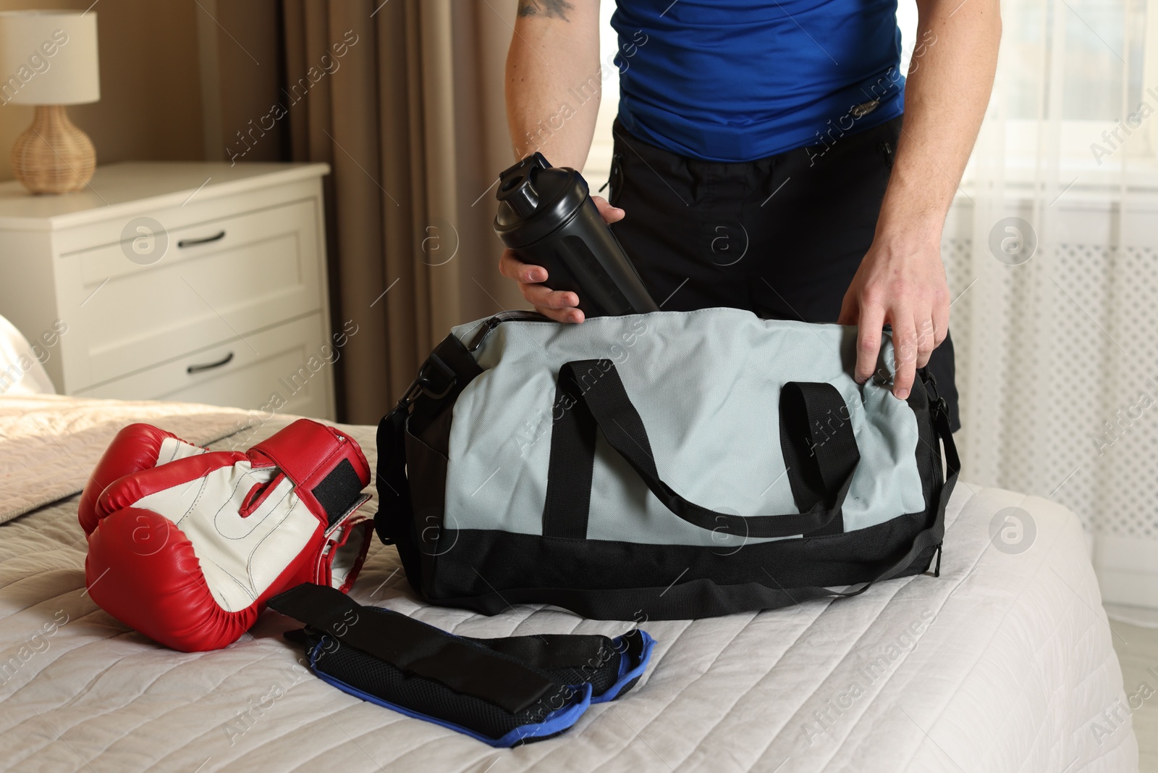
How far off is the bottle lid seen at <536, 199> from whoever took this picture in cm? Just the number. 147
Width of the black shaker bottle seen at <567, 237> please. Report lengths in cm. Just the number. 8
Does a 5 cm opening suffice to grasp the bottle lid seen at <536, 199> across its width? no
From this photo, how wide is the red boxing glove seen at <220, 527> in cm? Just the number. 16
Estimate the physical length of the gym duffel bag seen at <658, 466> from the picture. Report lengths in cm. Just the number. 50
